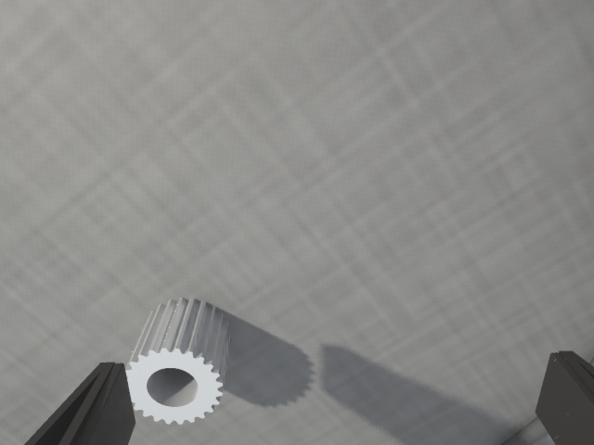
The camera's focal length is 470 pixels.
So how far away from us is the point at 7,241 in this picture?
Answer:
5.0 inches
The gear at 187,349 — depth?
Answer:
4.7 inches
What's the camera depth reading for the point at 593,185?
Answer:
5.0 inches
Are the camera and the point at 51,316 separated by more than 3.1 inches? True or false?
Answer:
true
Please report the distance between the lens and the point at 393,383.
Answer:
6.0 inches
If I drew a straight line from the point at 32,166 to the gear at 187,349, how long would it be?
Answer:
2.4 inches
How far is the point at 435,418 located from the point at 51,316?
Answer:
5.0 inches
